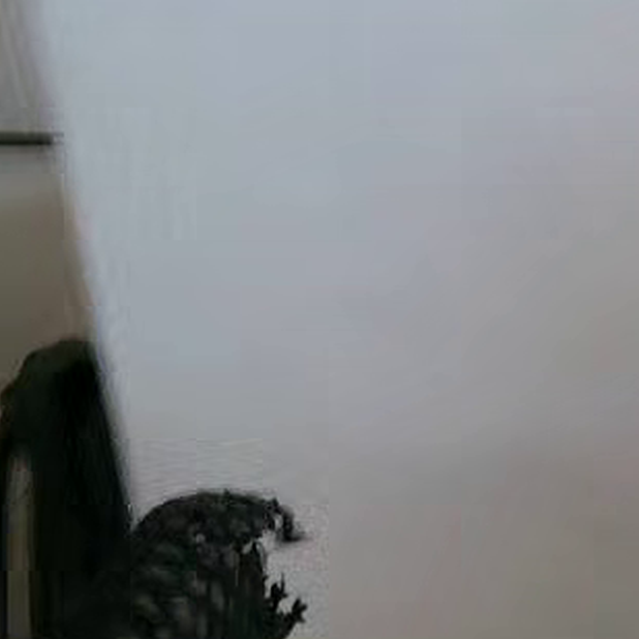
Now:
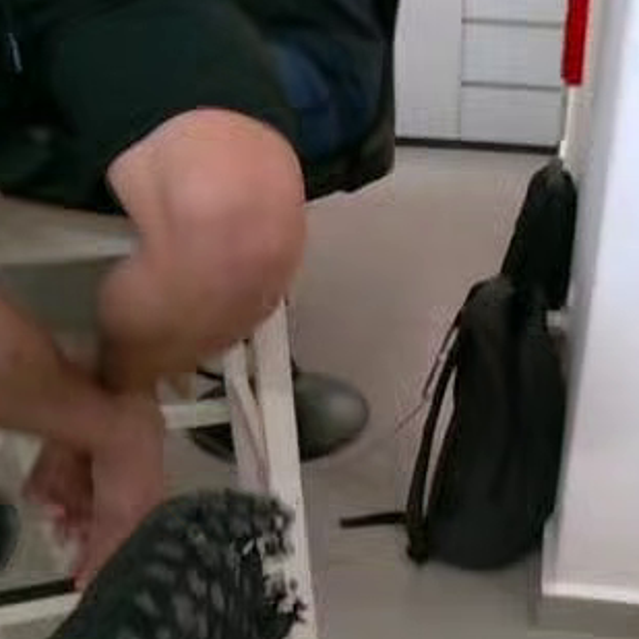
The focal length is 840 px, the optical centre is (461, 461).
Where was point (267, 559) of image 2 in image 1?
on the gripper
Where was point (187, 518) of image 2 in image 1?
on the gripper
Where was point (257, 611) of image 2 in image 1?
on the gripper
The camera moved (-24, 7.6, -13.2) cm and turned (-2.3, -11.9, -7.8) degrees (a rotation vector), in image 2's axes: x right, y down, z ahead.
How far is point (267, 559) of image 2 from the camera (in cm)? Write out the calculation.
Match in image 1: it moves with the camera, so can't triangulate
Depth ≈ 9.4 cm
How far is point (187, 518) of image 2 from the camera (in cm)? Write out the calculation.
Match in image 1: it moves with the camera, so can't triangulate
Depth ≈ 8.6 cm
